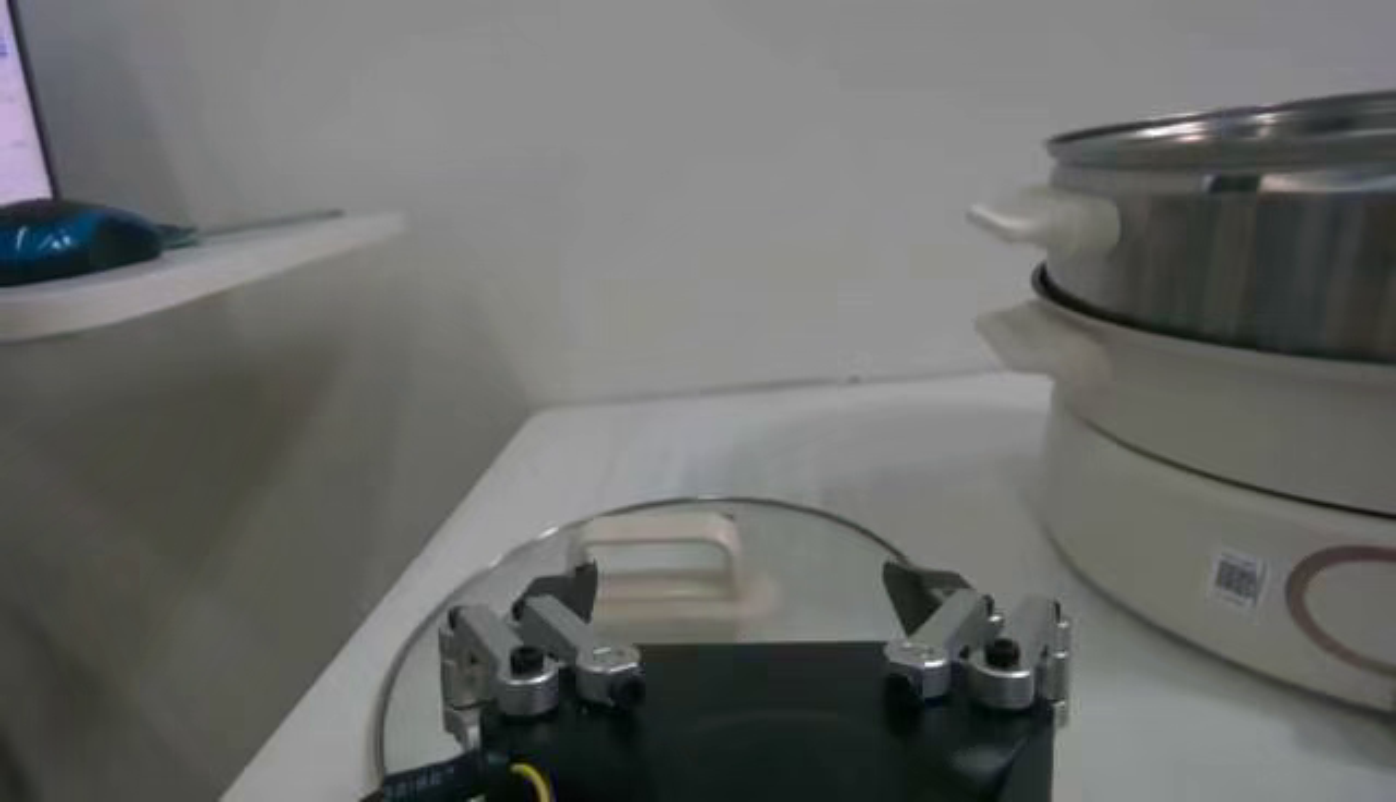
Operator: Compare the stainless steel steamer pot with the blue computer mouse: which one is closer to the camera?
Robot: stainless steel steamer pot
